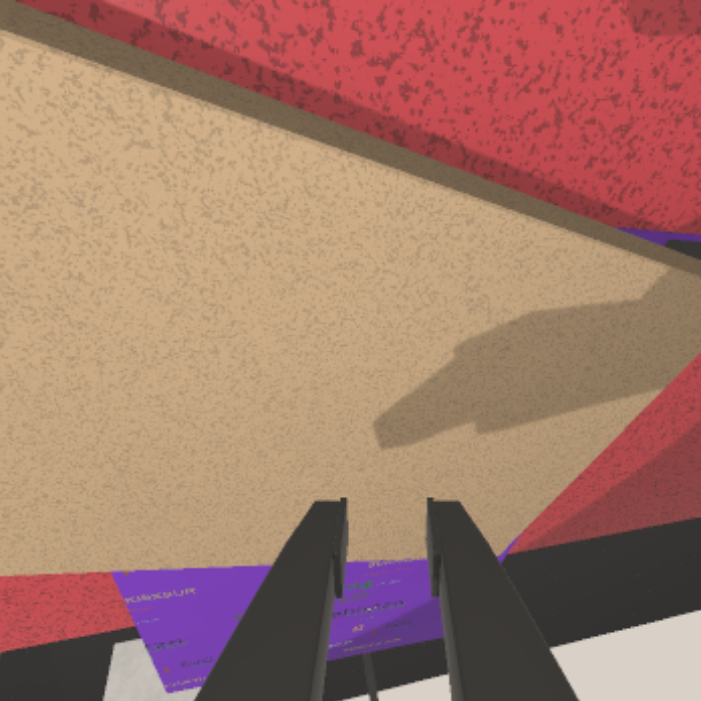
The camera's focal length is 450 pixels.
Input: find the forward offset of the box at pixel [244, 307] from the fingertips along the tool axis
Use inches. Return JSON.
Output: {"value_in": 0.3}
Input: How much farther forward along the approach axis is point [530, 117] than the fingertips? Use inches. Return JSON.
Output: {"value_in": 1.6}
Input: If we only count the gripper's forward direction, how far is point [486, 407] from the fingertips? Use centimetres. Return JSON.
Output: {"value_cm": 4.3}
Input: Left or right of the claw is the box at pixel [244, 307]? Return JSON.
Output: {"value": "left"}
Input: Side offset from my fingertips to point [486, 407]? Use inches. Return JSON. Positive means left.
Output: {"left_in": -1.5}
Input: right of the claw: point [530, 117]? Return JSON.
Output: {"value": true}
